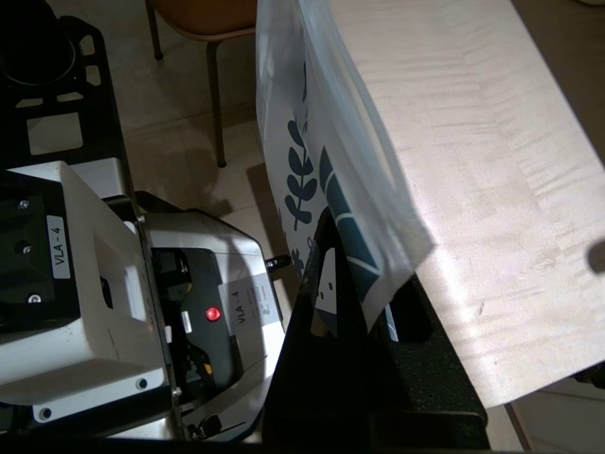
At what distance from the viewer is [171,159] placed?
1.19 meters

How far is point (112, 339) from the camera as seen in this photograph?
0.29 metres

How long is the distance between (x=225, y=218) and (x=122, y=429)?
2.474ft

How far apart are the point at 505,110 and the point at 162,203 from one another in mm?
715

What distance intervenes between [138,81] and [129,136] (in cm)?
19.0

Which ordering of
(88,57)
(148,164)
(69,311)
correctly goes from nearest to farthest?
(69,311), (88,57), (148,164)

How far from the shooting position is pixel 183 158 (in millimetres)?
1193

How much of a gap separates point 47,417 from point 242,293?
1.326 feet

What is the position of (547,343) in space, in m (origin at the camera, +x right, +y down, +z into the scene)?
(0.189, 0.090, 0.307)

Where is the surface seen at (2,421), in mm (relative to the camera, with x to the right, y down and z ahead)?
(-310, 202, 431)

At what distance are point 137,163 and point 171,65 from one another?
34.5 cm

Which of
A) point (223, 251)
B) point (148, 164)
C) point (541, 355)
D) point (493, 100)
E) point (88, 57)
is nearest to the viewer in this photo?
point (541, 355)

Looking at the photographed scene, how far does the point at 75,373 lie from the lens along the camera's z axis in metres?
0.29

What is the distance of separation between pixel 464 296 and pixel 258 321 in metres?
0.53

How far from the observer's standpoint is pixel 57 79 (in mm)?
537

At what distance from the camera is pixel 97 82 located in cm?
57.5

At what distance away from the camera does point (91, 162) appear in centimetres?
51.6

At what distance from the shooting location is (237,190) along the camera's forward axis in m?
1.17

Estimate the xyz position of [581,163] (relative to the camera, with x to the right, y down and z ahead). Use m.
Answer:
(0.253, -0.057, 0.358)

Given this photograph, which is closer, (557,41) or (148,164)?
(557,41)

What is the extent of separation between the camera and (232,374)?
0.75 meters

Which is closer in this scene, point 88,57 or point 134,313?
point 134,313

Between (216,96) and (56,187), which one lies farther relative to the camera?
(216,96)
